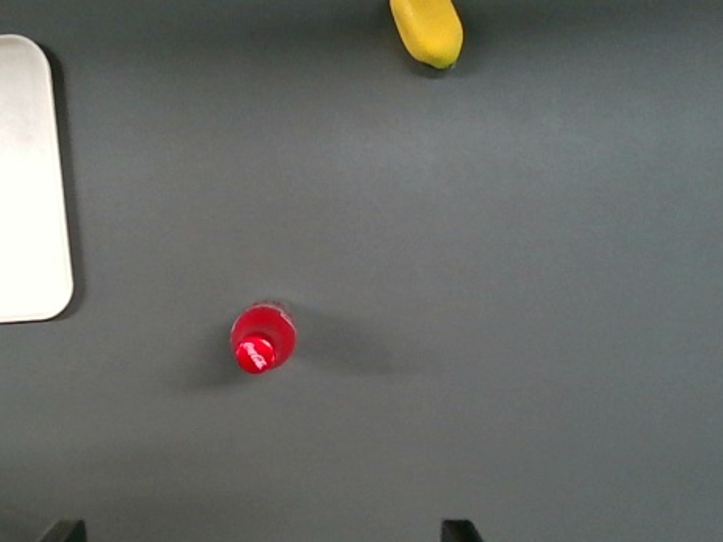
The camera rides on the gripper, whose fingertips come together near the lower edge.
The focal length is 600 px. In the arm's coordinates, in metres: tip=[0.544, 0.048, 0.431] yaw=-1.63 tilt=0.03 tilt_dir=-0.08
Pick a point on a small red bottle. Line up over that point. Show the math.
Small red bottle: at (262, 338)
Where the gripper would land: (286, 344)
Error right in the picture ≈ -0.019 m
Error up in the picture ≈ 0.009 m
Picture right, in the arm's axes = (cos(yaw), sin(yaw)) = (cos(-1.63), sin(-1.63)) = (-0.059, -0.998)
Picture up, in the arm's axes = (-sin(yaw), cos(yaw)) = (0.998, -0.059)
Move = error right × picture right + error up × picture up = -0.019 × (-0.059, -0.998) + 0.009 × (0.998, -0.059) = (0.010, 0.018) m
New position = tip + move = (0.544, 0.048) + (0.010, 0.018) = (0.554, 0.066) m
Distance to move = √(0.010² + 0.018²) = 0.021 m
Already lined up (within 0.02 m)? 0.021 ≥ 0.02, so no
